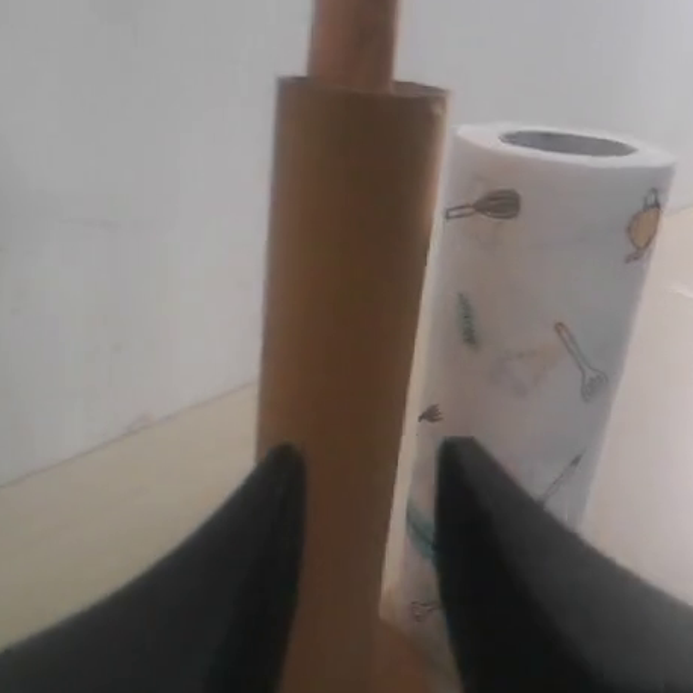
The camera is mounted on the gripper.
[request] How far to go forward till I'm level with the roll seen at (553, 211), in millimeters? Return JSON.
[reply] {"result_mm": 150}
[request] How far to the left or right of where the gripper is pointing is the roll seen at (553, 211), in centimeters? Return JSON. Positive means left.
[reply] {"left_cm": -6}
